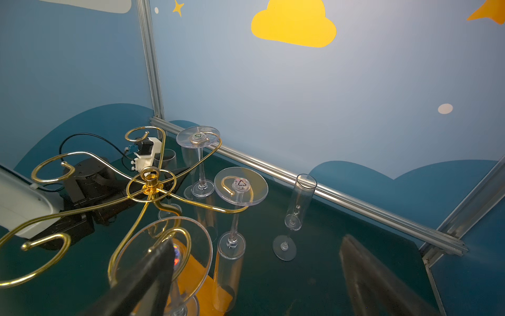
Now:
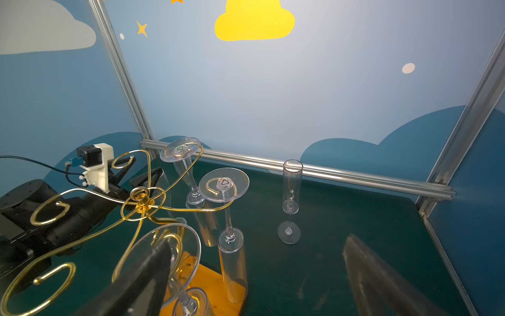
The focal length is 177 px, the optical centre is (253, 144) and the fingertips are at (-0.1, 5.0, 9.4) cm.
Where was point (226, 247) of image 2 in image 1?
[226, 252]
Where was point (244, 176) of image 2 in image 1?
[263, 182]
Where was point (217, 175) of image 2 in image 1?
[235, 173]
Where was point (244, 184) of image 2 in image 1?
[263, 191]
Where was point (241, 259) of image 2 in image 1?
[236, 267]
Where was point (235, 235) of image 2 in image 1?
[238, 241]
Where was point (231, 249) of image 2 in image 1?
[230, 255]
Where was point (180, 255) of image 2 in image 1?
[187, 256]
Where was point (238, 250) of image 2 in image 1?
[238, 258]
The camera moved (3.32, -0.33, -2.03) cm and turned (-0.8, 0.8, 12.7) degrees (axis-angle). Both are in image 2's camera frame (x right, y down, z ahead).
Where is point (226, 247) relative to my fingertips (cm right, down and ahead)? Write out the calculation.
In image 1: (226, 252)
Lens distortion: small, but non-square pixels can throw off triangulation
Estimated depth ~ 28.7 cm
Right of the camera ~ -4.4 cm
Down from the camera ~ 15.7 cm
Offset = (right, down, depth) - fingertips = (-4.4, 15.7, 28.7) - (-0.1, 5.0, 9.4) = (-4.3, 10.7, 19.3) cm
Would the fingertips close on that exact spot? no
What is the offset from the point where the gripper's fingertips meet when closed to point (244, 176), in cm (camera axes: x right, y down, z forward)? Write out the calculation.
In image 1: (263, 182)
Lens distortion: small
With the camera's turn undone = (263, 182) rotated by (0.8, -0.8, -12.7) degrees = (268, 177)
Parallax in x = 268 - 244 = 24 px
Pixels from centre = 268 - 253 = 15 px
Depth = (focal length * move right - pixels from centre * move ahead) / parallax = (177 * 3.32 - 15 * (-2.03)) / 24 = (587.64 - (-30.45)) / 24 = 618.09 / 24 = 25.8 cm
Right of the camera ~ -1.3 cm
Down from the camera ~ 4.3 cm
Offset = (right, down, depth) - fingertips = (-1.3, 4.3, 25.8) - (-0.1, 5.0, 9.4) = (-1.2, -0.7, 16.4) cm
Would the fingertips close on that exact spot? no
